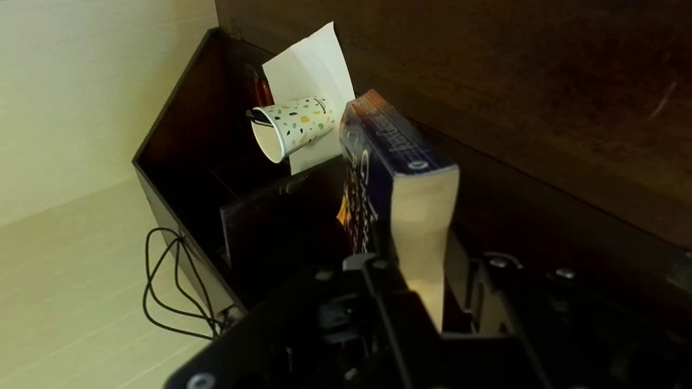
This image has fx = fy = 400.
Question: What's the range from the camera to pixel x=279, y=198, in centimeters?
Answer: Approximately 57.7 cm.

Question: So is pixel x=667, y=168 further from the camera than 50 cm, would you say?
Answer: No.

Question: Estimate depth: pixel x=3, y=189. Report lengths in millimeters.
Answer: Approximately 1082 mm.

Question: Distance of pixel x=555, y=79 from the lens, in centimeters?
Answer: Approximately 34.6 cm.

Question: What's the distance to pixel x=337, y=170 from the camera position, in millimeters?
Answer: Approximately 635 mm.

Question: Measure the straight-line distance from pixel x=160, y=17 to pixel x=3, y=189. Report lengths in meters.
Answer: Approximately 0.646 m.

